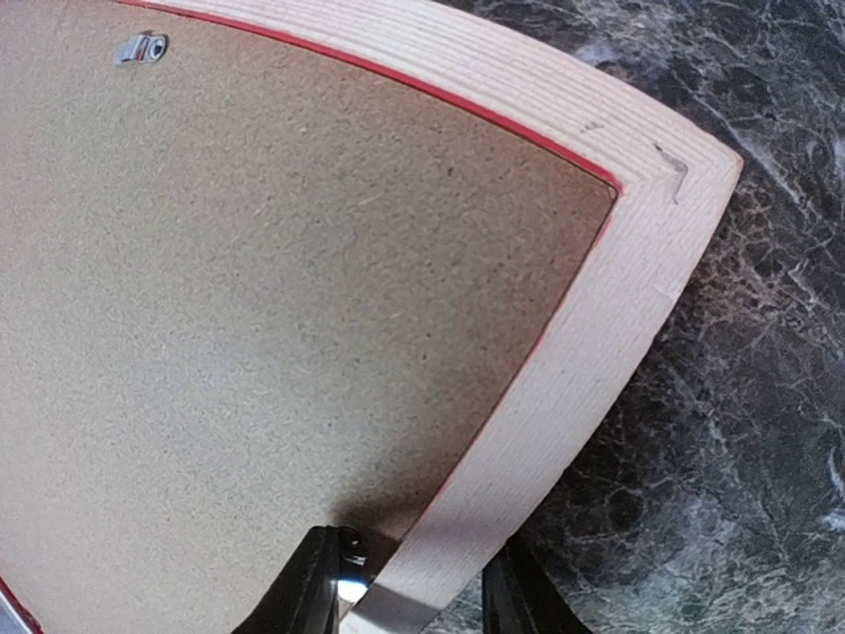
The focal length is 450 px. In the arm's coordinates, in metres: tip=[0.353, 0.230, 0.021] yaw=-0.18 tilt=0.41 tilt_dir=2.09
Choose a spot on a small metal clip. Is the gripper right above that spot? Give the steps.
Small metal clip: at (145, 46)
Spot straight below the gripper: (412, 547)
Gap right in the picture ≈ -0.077 m
Gap up in the picture ≈ 0.126 m
Picture right, in the arm's axes = (cos(yaw), sin(yaw)) = (cos(-0.18), sin(-0.18)) = (0.984, -0.179)
Picture up, in the arm's axes = (-sin(yaw), cos(yaw)) = (0.179, 0.984)
Move = gap right × picture right + gap up × picture up = -0.077 × (0.984, -0.179) + 0.126 × (0.179, 0.984) = (-0.053, 0.138) m
New position = tip + move = (0.353, 0.230) + (-0.053, 0.138) = (0.300, 0.368) m
Distance to move = √((-0.053)² + 0.138²) = 0.148 m
Lined up (within 0.02 m)? 0.148 ≥ 0.02, so no
